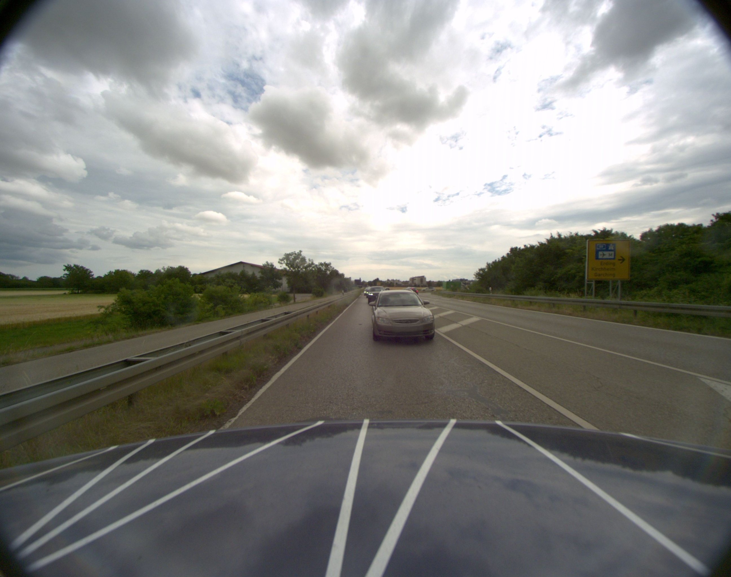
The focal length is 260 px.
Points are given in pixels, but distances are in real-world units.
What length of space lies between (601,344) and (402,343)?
17.0ft

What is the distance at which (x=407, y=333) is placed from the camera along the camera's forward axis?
677cm

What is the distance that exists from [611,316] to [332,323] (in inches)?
464

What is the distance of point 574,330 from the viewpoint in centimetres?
877

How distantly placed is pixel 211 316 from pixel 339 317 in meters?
7.24

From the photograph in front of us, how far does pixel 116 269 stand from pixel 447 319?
91.0 meters

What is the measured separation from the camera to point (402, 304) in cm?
911

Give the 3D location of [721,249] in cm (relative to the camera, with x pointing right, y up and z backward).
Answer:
(2096, 245, -1517)

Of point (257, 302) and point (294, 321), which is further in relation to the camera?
point (257, 302)

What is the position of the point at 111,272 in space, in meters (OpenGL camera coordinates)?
(-78.46, 5.67, -78.81)

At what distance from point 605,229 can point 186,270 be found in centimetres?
8398

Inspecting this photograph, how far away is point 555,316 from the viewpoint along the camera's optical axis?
40.9 ft

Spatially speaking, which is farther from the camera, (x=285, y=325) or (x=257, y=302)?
(x=257, y=302)

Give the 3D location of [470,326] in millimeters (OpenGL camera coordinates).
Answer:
(4072, -1389, -10067)

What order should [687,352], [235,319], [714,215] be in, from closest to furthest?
[687,352] → [235,319] → [714,215]

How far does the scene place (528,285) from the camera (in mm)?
26162

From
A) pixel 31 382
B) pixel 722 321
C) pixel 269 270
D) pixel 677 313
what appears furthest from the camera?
pixel 269 270

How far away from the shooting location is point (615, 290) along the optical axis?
1971 cm

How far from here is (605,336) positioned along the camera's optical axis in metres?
7.71

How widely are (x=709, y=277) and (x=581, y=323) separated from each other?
11.5 meters

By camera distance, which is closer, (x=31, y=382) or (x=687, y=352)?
(x=31, y=382)

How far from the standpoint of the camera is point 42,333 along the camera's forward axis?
50.1 feet

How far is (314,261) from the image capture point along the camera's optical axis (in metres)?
33.9
